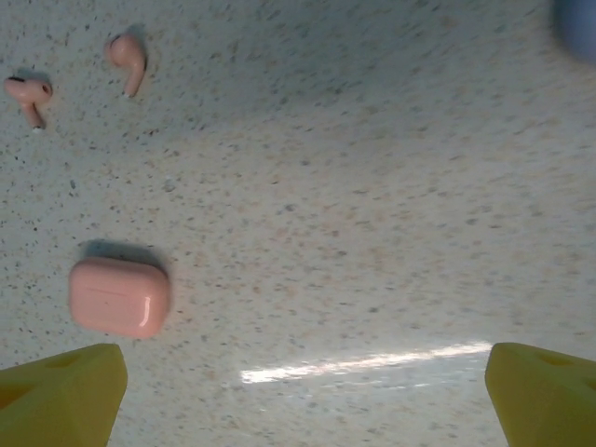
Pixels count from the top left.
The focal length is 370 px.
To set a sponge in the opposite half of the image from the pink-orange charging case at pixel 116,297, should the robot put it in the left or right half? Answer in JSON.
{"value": "right"}
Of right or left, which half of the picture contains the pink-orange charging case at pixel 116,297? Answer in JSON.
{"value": "left"}
